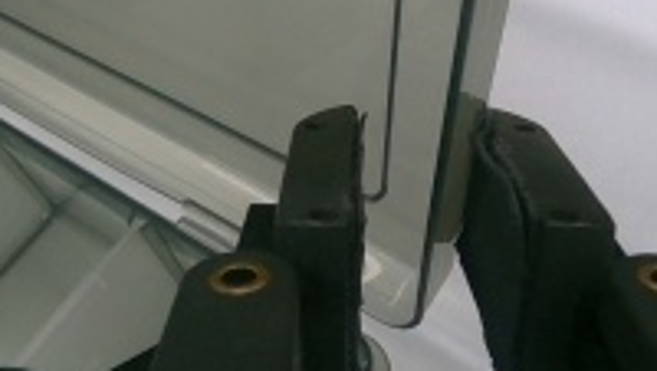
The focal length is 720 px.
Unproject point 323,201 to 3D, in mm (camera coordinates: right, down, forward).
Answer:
(0, 2, 81)

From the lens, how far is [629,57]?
0.18 metres

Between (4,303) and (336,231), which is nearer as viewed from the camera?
(336,231)

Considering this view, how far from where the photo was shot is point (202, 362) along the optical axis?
0.06 m

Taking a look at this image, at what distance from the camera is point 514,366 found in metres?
0.08

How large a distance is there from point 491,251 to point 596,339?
0.02 meters

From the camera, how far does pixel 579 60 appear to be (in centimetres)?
18.7

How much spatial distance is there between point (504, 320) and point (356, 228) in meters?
0.02

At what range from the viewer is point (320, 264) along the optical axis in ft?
0.26

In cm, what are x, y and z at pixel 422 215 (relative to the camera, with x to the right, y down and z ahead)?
(1.4, 0.4, 10.6)

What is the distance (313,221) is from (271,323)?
0.01 m

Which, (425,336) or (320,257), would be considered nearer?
(320,257)

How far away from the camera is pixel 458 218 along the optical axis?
10.7cm

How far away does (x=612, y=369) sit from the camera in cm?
7.1

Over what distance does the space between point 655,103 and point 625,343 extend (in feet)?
0.42

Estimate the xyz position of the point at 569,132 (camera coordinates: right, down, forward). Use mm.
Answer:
(60, -13, 176)

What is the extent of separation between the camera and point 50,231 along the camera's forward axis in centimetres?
17.7

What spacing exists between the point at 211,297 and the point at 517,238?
0.03 m

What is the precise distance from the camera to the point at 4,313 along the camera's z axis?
0.550 feet

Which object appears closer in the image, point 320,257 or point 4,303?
point 320,257

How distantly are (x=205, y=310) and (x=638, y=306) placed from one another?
0.04 meters
